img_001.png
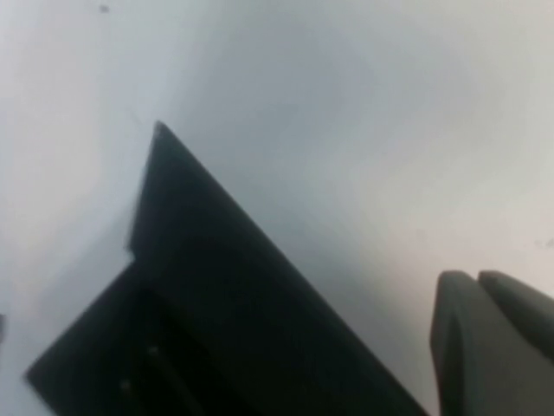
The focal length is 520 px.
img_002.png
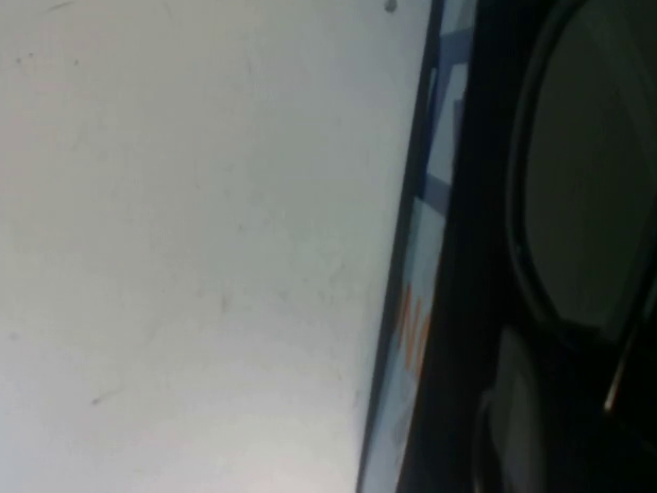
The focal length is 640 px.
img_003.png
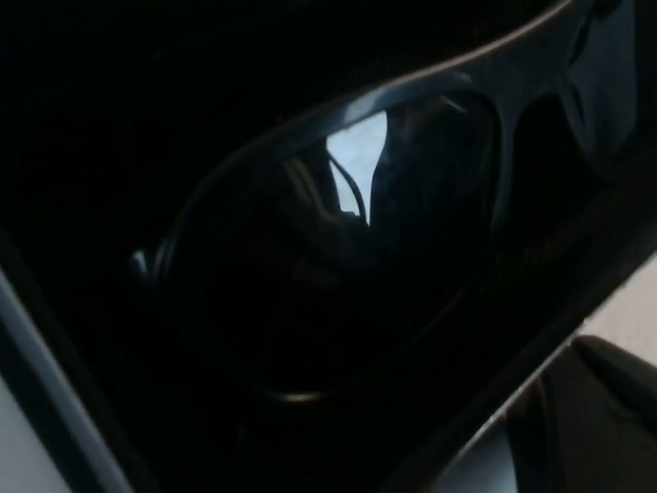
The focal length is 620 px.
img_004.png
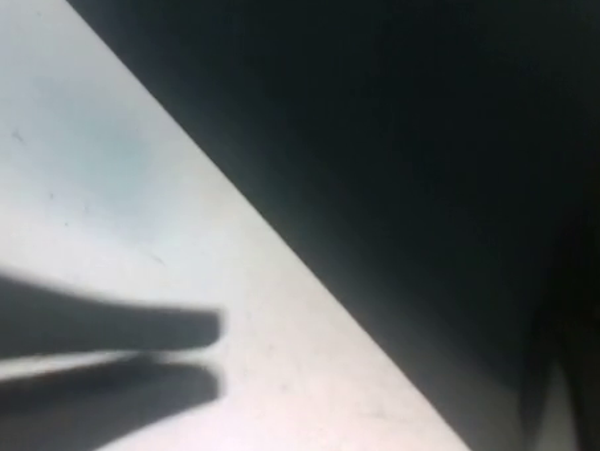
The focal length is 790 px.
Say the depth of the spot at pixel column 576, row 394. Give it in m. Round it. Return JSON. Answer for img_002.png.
{"value_m": 0.09}
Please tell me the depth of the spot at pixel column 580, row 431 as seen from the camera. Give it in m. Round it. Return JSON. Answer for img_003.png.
{"value_m": 0.08}
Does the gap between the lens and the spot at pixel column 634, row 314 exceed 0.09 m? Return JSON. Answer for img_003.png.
{"value": true}
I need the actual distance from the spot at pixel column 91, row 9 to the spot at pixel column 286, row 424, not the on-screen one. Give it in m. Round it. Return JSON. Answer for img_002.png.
{"value_m": 0.12}
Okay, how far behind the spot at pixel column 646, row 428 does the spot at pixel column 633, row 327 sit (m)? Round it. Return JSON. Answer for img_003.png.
{"value_m": 0.06}
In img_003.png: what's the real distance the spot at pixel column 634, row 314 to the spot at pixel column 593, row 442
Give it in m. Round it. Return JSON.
{"value_m": 0.08}
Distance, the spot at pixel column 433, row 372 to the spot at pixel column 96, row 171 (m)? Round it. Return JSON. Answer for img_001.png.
{"value_m": 0.15}
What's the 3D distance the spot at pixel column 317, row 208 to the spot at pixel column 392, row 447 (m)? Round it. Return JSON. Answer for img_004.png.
{"value_m": 0.06}
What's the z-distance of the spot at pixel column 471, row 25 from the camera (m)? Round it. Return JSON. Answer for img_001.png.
{"value_m": 0.18}
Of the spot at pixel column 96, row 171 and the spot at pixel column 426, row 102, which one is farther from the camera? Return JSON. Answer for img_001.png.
{"value": "spot at pixel column 96, row 171"}
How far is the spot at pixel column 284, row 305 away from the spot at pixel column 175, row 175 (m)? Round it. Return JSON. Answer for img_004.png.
{"value_m": 0.04}
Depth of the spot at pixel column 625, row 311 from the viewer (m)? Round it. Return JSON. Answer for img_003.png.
{"value_m": 0.14}
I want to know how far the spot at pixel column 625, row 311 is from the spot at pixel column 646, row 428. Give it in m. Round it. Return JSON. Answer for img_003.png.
{"value_m": 0.07}
